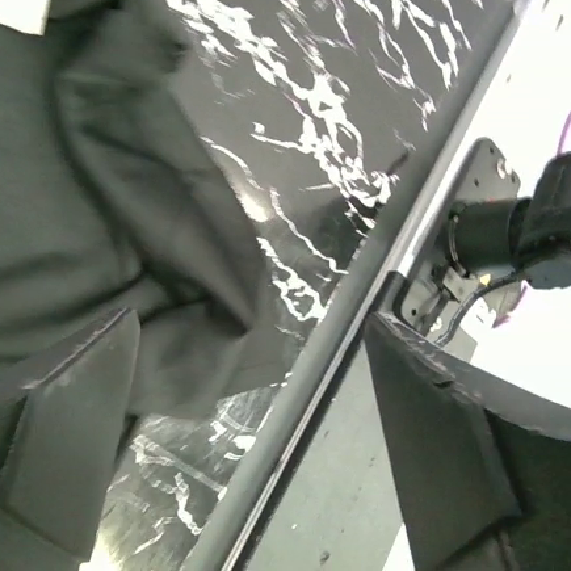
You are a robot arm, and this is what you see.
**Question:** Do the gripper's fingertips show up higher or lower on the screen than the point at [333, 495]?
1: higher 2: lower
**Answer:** 1: higher

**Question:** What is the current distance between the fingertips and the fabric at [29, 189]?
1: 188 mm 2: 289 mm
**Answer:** 1: 188 mm

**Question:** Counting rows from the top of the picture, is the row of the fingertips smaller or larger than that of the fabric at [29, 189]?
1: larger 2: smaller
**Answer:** 1: larger

